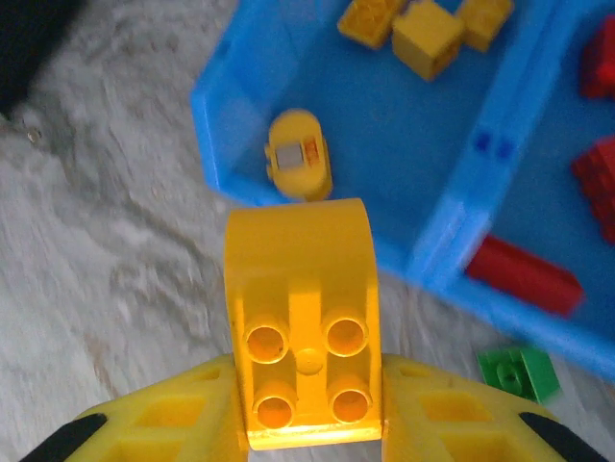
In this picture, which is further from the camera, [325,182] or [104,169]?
[104,169]

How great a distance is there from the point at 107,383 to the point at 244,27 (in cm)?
28.2

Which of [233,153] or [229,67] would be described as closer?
[229,67]

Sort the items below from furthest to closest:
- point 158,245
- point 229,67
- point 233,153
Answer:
point 158,245
point 233,153
point 229,67

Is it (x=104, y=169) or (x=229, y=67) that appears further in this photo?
(x=104, y=169)

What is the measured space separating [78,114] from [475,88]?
35.2cm

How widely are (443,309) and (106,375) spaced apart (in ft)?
0.879

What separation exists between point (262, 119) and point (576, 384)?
0.270m

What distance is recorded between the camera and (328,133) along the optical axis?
11.73 inches

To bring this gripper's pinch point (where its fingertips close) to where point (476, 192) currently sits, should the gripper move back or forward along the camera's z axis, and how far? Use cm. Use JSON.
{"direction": "forward", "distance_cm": 7.0}

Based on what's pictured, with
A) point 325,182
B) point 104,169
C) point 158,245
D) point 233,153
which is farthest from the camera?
point 104,169

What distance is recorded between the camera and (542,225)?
0.840ft

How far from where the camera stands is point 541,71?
0.167 metres

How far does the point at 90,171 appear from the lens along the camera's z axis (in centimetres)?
33.8

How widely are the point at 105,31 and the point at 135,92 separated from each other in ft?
0.266

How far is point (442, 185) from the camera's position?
27.3cm

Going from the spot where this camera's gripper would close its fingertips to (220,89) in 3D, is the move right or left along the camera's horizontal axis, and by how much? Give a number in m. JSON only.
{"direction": "left", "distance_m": 0.050}

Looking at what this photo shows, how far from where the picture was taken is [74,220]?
332 millimetres

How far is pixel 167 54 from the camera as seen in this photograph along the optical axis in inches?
13.62

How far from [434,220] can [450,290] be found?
0.055 meters

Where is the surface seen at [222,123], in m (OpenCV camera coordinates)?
(-0.051, -0.063, 0.221)

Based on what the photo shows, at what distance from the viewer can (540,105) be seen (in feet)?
0.541

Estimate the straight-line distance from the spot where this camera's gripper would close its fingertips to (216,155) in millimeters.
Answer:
169

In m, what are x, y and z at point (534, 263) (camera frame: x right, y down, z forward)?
(0.140, 0.020, 0.230)

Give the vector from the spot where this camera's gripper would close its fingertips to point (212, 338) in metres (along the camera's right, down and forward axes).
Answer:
(-0.075, 0.047, 0.196)

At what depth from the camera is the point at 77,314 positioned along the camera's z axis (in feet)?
1.034

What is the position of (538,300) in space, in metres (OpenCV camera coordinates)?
(0.136, 0.041, 0.220)
